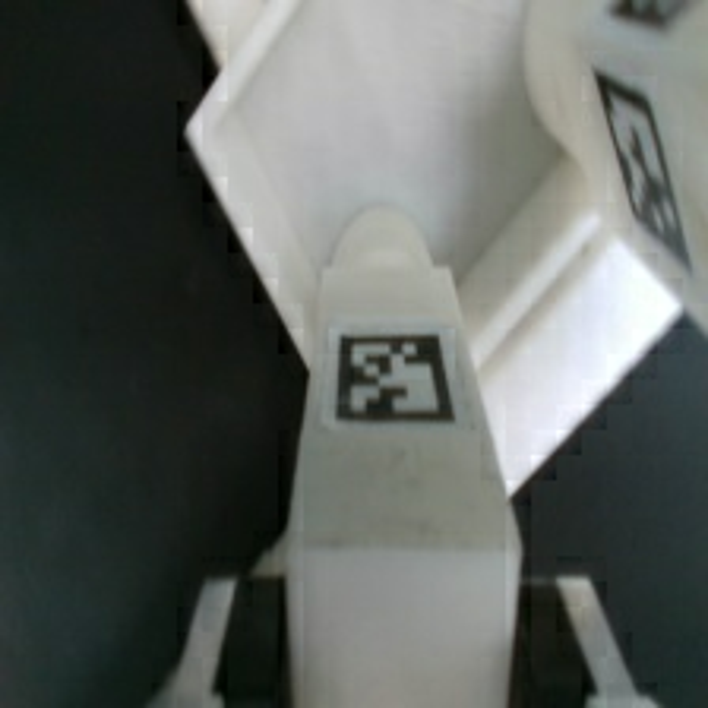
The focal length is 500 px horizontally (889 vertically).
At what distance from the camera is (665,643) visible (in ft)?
0.608

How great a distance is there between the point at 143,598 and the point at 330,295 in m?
0.121

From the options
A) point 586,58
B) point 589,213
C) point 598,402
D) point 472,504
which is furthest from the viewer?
point 598,402

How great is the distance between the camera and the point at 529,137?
14.1cm

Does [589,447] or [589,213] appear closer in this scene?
[589,213]

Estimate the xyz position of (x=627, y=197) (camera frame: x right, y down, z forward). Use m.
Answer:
(0.052, -0.017, 0.098)

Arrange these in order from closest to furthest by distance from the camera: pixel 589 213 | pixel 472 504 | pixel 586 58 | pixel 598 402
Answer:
pixel 472 504 < pixel 586 58 < pixel 589 213 < pixel 598 402

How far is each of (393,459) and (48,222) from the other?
0.128 m

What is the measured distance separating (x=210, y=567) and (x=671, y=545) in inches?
6.38

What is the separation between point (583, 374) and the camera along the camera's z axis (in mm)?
127

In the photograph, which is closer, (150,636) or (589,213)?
(589,213)

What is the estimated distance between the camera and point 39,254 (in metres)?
0.151

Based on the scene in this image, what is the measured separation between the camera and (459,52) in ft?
0.447

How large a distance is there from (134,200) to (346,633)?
0.374 ft

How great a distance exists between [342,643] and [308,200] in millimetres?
93

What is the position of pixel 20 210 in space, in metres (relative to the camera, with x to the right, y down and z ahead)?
(-0.100, -0.023, 0.148)

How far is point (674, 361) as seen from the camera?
160 mm

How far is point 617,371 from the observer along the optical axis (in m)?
0.127

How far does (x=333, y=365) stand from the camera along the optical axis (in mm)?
85

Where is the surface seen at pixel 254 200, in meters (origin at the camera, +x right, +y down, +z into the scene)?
(-0.027, -0.021, 0.127)

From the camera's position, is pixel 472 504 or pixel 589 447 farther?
pixel 589 447

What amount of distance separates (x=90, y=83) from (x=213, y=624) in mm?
107

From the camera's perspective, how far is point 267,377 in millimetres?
160
